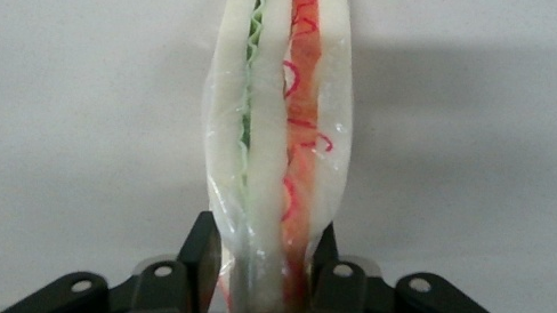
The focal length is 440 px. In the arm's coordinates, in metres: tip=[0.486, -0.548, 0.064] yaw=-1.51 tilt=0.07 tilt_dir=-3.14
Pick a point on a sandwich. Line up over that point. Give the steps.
Sandwich: pixel (281, 143)
Spot straight below the gripper: (267, 234)
Gap right in the image: about 0.007 m
Gap up in the image: about 0.043 m
Image right, in the arm's axes = (cos(yaw), sin(yaw)) = (cos(-1.51), sin(-1.51)) = (0.061, -0.998)
Image up, in the arm's axes = (-sin(yaw), cos(yaw)) = (0.998, 0.061)
Move = gap right * image right + gap up * image up = 0.007 * (0.061, -0.998) + 0.043 * (0.998, 0.061) = (0.043, -0.004) m
Target = tip + move = (0.486, -0.548) + (0.043, -0.004) = (0.529, -0.552) m
Length of the move = sqrt(0.043^2 + (-0.004)^2) = 0.043 m
Lined up to begin with (within 0.02 m)? 0.043 >= 0.02, so no
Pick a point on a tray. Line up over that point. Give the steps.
Tray: pixel (67, 41)
Spot straight below the gripper: (267, 234)
Gap right in the image: about -0.095 m
Gap up in the image: about 0.066 m
Image right, in the arm's axes = (cos(yaw), sin(yaw)) = (cos(-1.51), sin(-1.51)) = (0.061, -0.998)
Image up, in the arm's axes = (-sin(yaw), cos(yaw)) = (0.998, 0.061)
Move = gap right * image right + gap up * image up = -0.095 * (0.061, -0.998) + 0.066 * (0.998, 0.061) = (0.060, 0.099) m
Target = tip + move = (0.486, -0.548) + (0.060, 0.099) = (0.546, -0.449) m
Length of the move = sqrt(0.060^2 + 0.099^2) = 0.116 m
Lined up to begin with (within 0.02 m)? 0.116 >= 0.02, so no
